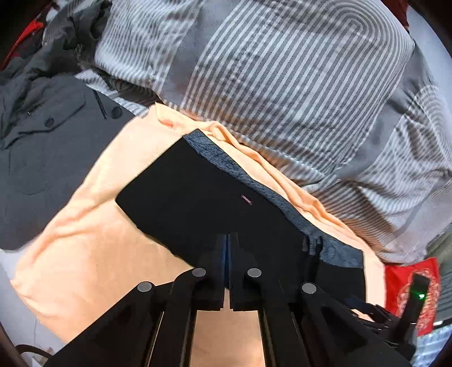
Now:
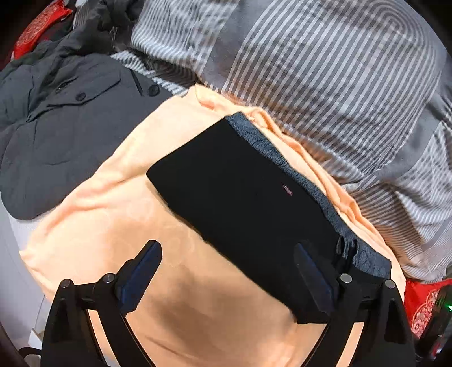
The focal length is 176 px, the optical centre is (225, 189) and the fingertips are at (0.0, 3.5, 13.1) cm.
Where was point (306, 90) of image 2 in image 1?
[260, 101]
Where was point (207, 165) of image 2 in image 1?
[168, 186]
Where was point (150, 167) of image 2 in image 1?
[118, 192]
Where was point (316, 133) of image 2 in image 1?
[273, 141]
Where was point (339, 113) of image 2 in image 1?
[293, 120]
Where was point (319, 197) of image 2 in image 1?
[278, 201]
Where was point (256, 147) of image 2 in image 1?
[214, 162]
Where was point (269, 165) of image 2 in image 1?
[227, 178]
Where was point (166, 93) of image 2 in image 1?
[128, 114]
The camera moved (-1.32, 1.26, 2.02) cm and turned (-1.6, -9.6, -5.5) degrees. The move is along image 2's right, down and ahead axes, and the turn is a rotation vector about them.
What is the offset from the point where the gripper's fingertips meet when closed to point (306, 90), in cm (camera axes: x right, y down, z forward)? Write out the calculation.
Same point in image 1: (260, 101)
Lens distortion: too large to triangulate
Depth ≈ 22.6 cm
Right of the camera ≈ 13.0 cm
Down from the camera ≈ -15.9 cm
From the fingertips = (right, down, depth) − fingertips = (13.0, -15.9, 22.6) − (0.0, 3.5, 13.1) = (13.0, -19.4, 9.5) cm
Would closing now pinch that exact spot? no
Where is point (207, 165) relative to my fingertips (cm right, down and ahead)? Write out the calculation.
Same point in image 1: (168, 186)
Lens distortion: too large to triangulate
Depth ≈ 20.4 cm
Right of the camera = (x − centre x) × depth / focal length = (207 − 225) × 20.4 / 176 = -2.1 cm
Down from the camera = (y − centre y) × depth / focal length = (165 − 189) × 20.4 / 176 = -2.8 cm
From the fingertips = (right, down, depth) − fingertips = (-2.1, -2.8, 20.4) − (0.0, 3.5, 13.1) = (-2.1, -6.3, 7.3) cm
Would closing now pinch that exact spot? no
